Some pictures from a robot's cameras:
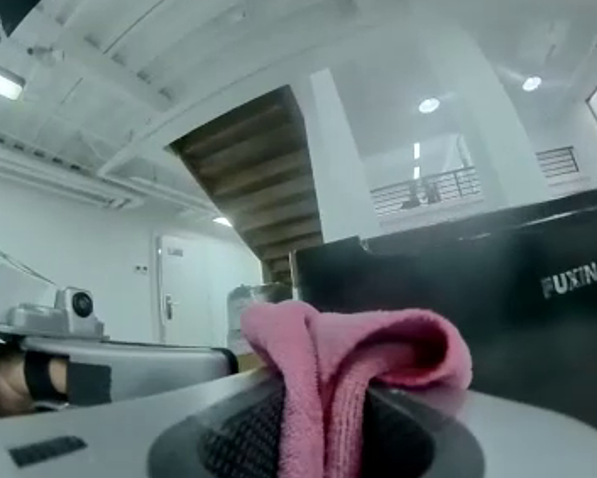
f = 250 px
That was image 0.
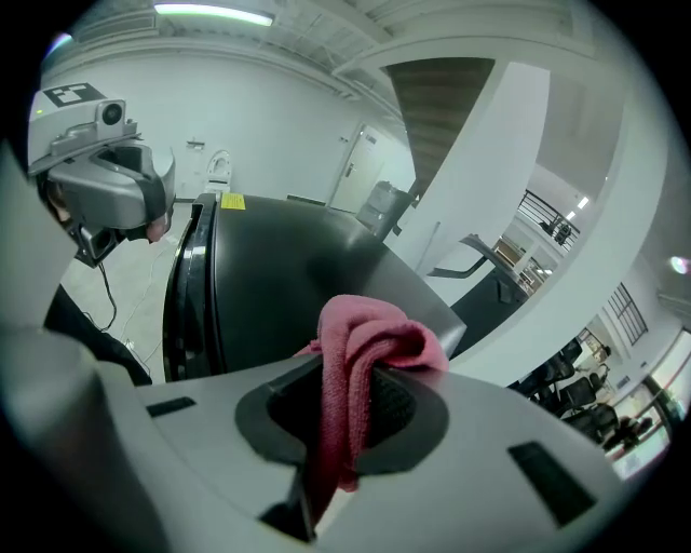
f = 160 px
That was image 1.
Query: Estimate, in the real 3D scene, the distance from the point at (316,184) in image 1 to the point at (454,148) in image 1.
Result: 303 cm
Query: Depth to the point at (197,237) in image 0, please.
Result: 422 cm
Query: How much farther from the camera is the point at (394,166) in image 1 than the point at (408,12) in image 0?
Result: 251 cm
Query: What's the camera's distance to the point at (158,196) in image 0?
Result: 296 cm
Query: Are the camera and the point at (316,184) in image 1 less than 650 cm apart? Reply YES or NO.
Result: YES
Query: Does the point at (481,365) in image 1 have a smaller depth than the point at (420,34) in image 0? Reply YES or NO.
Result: YES
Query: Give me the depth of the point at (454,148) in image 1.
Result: 78 cm
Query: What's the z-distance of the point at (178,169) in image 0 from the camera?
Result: 264 cm
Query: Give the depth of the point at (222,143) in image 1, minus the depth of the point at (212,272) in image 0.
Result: -247 cm
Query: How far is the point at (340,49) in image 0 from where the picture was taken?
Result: 144 cm
